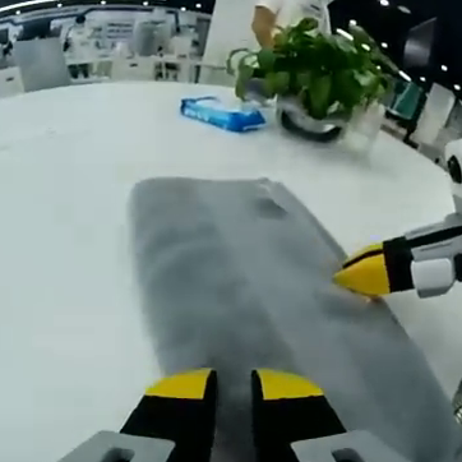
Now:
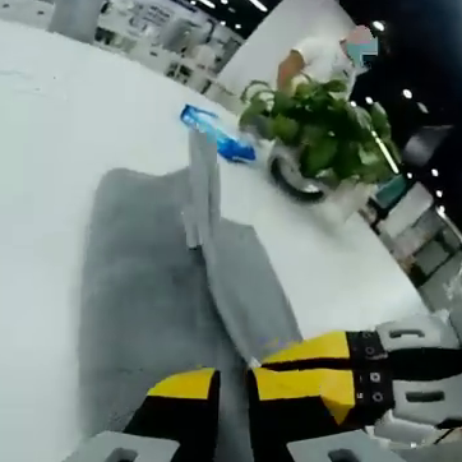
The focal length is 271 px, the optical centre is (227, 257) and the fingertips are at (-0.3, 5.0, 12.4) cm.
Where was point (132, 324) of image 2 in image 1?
[189, 297]
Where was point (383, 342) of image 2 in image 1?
[407, 237]
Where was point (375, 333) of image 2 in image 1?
[403, 236]
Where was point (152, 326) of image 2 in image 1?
[208, 295]
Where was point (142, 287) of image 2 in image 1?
[192, 265]
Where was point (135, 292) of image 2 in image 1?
[187, 271]
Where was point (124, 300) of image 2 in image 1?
[178, 280]
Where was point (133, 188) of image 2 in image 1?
[162, 189]
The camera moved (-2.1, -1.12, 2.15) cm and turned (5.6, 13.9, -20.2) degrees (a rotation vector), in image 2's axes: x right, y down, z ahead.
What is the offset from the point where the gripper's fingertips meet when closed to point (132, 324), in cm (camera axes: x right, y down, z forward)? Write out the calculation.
In image 1: (189, 297)
Lens distortion: too large to triangulate
Estimated depth ≈ 13.7 cm
Right of the camera ≈ -5.2 cm
Down from the camera ≈ 3.7 cm
Offset = (right, down, depth) - fingertips = (-5.2, 3.7, 13.7) - (-0.3, 5.0, 12.4) = (-4.9, -1.3, 1.3) cm
Is that point where the fingertips would close? maybe
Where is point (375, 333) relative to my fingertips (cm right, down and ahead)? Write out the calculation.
In image 1: (403, 236)
Lens distortion: too large to triangulate
Estimated depth ≈ 13.7 cm
Right of the camera ≈ 8.6 cm
Down from the camera ≈ 4.5 cm
Offset = (right, down, depth) - fingertips = (8.6, 4.5, 13.7) - (-0.3, 5.0, 12.4) = (8.9, -0.5, 1.3) cm
Is that point where the fingertips would close? no
